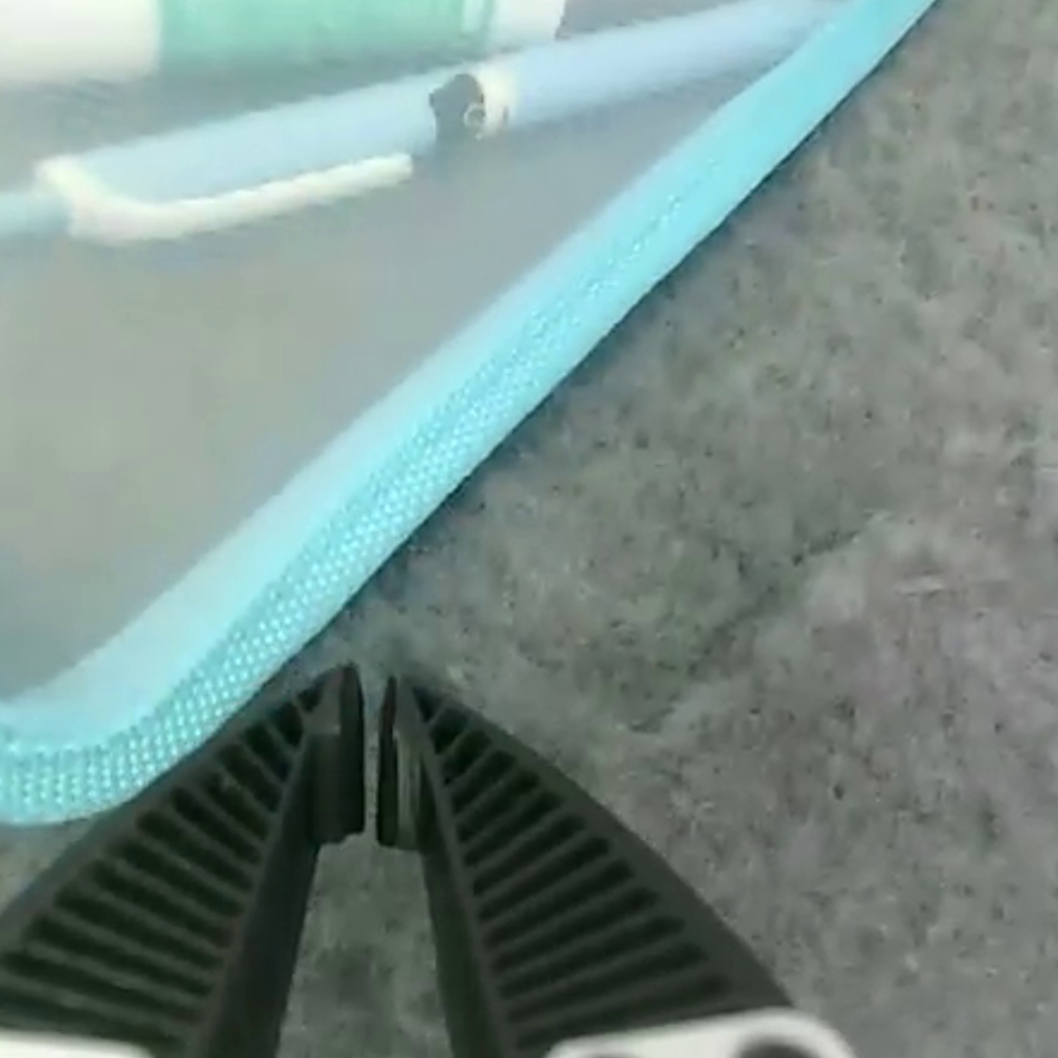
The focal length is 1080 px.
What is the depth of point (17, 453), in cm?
13.7
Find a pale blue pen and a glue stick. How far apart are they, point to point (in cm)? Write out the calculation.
Pale blue pen: at (309, 151), depth ≈ 15.4 cm
Glue stick: at (56, 20), depth ≈ 14.6 cm
Gap across the image ≈ 3.6 cm
Depth gap = 15.4 − 14.6 = 0.8 cm
Straight-line distance = √(gap across the image² + depth gap²) = √(3.6² + 0.8²) = 3.7 cm
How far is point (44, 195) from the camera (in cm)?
14.3
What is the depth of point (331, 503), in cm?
14.0
